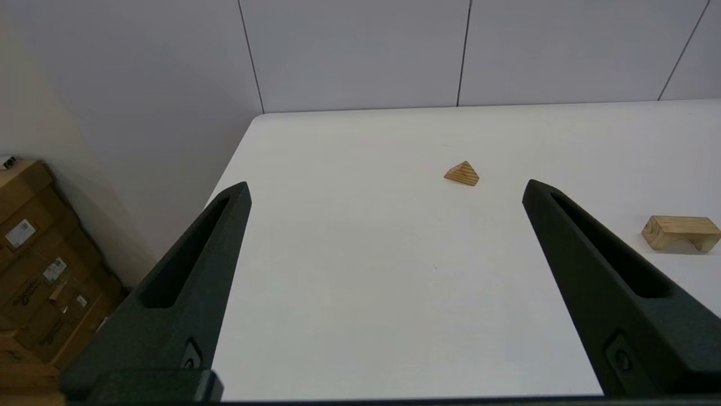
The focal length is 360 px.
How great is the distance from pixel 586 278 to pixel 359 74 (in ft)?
2.156

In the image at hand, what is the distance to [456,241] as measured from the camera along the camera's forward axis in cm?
44.6

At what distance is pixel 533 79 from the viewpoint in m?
0.694

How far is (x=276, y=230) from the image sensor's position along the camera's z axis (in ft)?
1.537

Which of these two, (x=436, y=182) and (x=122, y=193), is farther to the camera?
(x=122, y=193)

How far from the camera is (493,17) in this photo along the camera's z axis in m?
0.621

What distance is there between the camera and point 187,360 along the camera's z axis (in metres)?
0.073

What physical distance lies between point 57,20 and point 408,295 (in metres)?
0.742

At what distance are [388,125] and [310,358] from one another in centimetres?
45.7

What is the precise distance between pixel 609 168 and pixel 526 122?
0.173 metres

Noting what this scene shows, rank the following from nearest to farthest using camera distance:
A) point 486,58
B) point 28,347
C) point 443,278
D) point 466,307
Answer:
point 466,307 → point 443,278 → point 486,58 → point 28,347

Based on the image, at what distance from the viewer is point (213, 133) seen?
29.97 inches

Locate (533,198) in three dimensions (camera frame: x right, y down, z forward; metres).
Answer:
(0.054, -0.003, 0.117)

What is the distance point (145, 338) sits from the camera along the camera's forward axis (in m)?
0.068

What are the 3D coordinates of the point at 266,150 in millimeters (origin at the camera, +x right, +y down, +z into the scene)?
(-169, -98, 619)

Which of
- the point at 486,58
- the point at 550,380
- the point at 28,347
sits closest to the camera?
the point at 550,380

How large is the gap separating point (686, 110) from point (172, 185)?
3.563 ft

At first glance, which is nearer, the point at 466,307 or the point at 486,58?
the point at 466,307

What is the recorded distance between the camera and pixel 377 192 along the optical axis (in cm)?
52.3

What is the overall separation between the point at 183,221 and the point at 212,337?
941mm

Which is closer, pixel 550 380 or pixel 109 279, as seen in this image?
pixel 550 380

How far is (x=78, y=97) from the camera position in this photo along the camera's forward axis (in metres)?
0.706

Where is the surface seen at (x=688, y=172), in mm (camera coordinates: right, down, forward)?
(484, -53, 540)
